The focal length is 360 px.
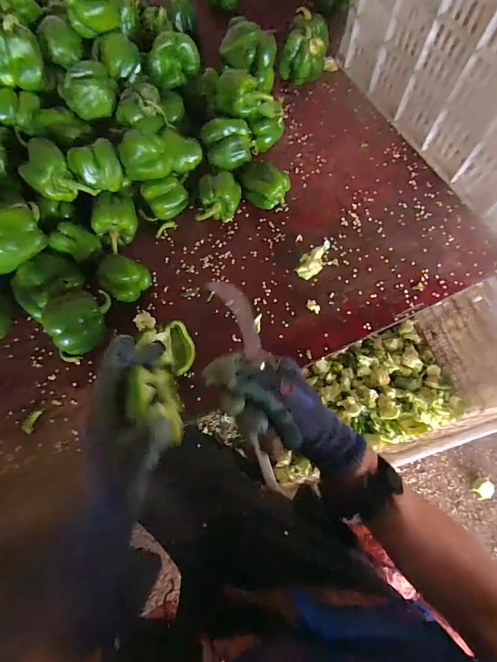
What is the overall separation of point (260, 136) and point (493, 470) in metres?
0.84

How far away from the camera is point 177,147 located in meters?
0.55

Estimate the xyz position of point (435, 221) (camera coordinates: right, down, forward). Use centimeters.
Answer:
(30.9, -18.2, 58.9)

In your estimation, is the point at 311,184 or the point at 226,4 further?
the point at 226,4

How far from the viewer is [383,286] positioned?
0.54 m

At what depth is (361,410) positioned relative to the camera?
737 millimetres

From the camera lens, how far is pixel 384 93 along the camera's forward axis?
64.6cm

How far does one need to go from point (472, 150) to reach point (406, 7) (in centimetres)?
23.5

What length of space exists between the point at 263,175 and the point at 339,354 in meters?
0.45

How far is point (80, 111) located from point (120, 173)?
0.375 feet

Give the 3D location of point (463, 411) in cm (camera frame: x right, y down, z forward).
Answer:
(49.1, 18.4, 81.2)

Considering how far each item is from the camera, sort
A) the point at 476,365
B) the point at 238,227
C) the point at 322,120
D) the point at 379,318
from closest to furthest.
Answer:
the point at 379,318
the point at 238,227
the point at 322,120
the point at 476,365

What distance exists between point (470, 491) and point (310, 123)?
833 mm

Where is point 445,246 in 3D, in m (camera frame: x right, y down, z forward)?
(0.317, -0.137, 0.572)

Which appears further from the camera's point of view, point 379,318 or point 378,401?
point 378,401

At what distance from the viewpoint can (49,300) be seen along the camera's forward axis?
0.48 meters

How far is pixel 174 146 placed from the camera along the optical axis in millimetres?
544

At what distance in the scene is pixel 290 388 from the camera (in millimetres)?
329

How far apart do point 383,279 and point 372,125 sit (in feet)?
1.06

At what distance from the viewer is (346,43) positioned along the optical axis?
0.67m

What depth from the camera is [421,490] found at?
78.3cm

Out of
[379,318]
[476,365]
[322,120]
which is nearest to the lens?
[379,318]

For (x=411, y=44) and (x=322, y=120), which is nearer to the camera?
(x=411, y=44)
